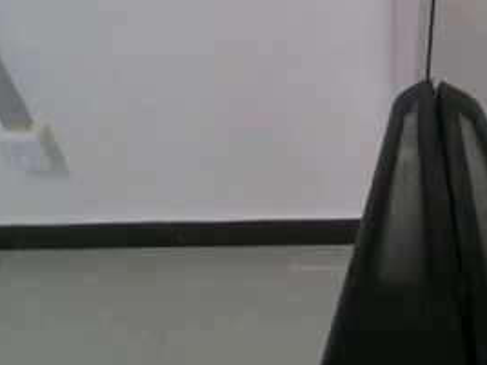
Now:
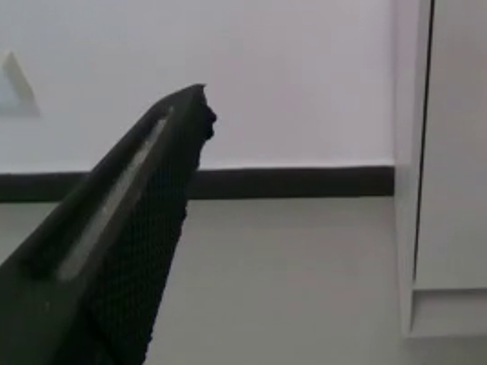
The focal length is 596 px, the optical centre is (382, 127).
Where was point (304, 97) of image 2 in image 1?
[309, 159]
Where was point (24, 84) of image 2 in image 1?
[56, 150]
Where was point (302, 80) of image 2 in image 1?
[308, 145]
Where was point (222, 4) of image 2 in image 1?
[237, 84]
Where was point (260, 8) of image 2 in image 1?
[271, 87]
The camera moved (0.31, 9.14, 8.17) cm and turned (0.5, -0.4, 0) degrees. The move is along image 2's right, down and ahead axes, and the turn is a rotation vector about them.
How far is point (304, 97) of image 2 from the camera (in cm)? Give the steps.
Same point in image 1: (309, 159)
Lens distortion: small
With the camera's turn undone = (309, 159) rotated by (-0.5, 0.4, 0) degrees = (313, 164)
Shift in y = 164 - 97 = 67 px
Pixels from centre = 164 - 127 = 37 px
Depth = (focal length × move down - pixels from centre × move ahead) / shift = (596 × 9.14 - 37 × 8.17) / 67 = (5447.44 - 302.29) / 67 = 5145.15 / 67 = 76.8 cm
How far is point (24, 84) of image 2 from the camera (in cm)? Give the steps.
Same point in image 1: (56, 150)
Lens distortion: small
With the camera's turn undone = (56, 150) rotated by (-0.5, 0.4, 0) degrees = (61, 155)
Shift in y = 155 - 84 = 71 px
Pixels from centre = 155 - 127 = 28 px
Depth = (focal length × move down - pixels from centre × move ahead) / shift = (596 × 9.14 - 28 × 8.17) / 71 = (5447.44 - 228.76) / 71 = 5218.68 / 71 = 73.5 cm
